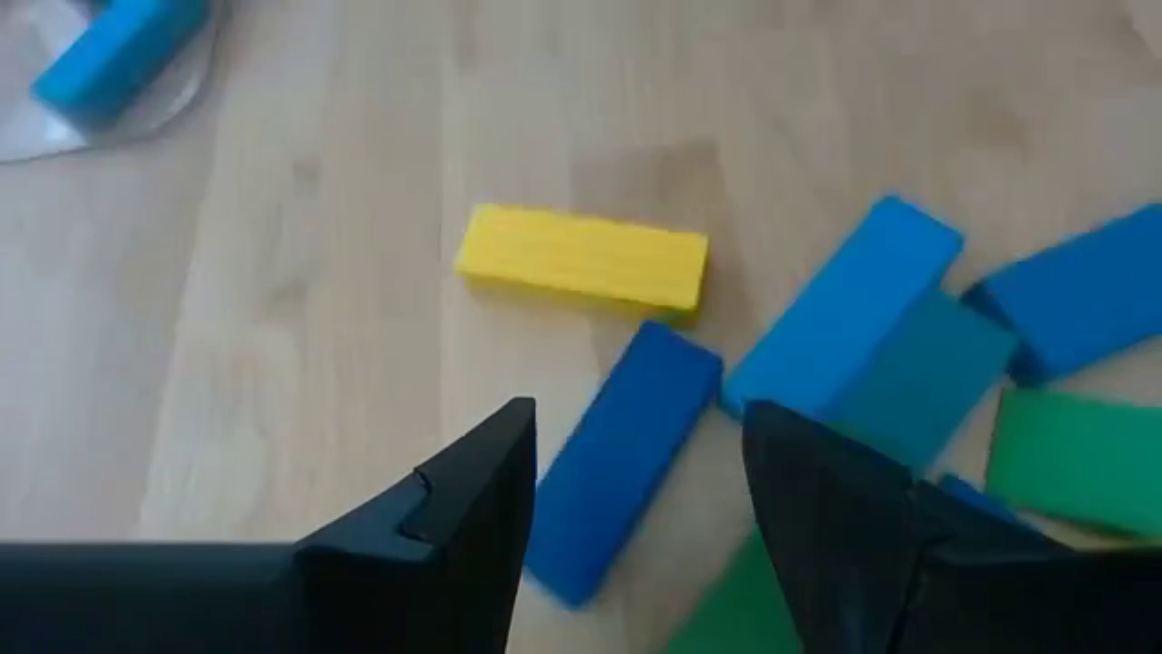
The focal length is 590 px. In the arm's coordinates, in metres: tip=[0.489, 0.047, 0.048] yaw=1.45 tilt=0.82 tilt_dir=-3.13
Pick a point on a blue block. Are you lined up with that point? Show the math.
Blue block: at (618, 453)
Going straight down, the gripper lands at: (649, 482)
Offset right in the image: about -0.008 m
Offset up in the image: about 0.008 m
Image right, in the arm's axes = (cos(yaw), sin(yaw)) = (cos(1.45), sin(1.45)) = (0.121, 0.993)
Image up, in the arm's axes = (-sin(yaw), cos(yaw)) = (-0.993, 0.121)
Move = offset right * image right + offset up * image up = -0.008 * (0.121, 0.993) + 0.008 * (-0.993, 0.121) = (-0.009, -0.007) m
Goal = tip + move = (0.489, 0.047) + (-0.009, -0.007) = (0.480, 0.040) m
Distance to move = sqrt((-0.009)^2 + (-0.007)^2) = 0.011 m
Lined up (within 0.02 m)? 0.011 < 0.02, so yes
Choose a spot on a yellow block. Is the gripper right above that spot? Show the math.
Yellow block: at (581, 258)
Going straight down, the gripper lands at: (649, 482)
Offset right in the image: about -0.017 m
Offset up in the image: about 0.063 m
Image right, in the arm's axes = (cos(yaw), sin(yaw)) = (cos(1.45), sin(1.45)) = (0.121, 0.993)
Image up, in the arm's axes = (-sin(yaw), cos(yaw)) = (-0.993, 0.121)
Move = offset right * image right + offset up * image up = -0.017 * (0.121, 0.993) + 0.063 * (-0.993, 0.121) = (-0.065, -0.009) m
Goal = tip + move = (0.489, 0.047) + (-0.065, -0.009) = (0.424, 0.038) m
Distance to move = sqrt((-0.065)^2 + (-0.009)^2) = 0.066 m
Lined up (within 0.02 m)? 0.066 >= 0.02, so no
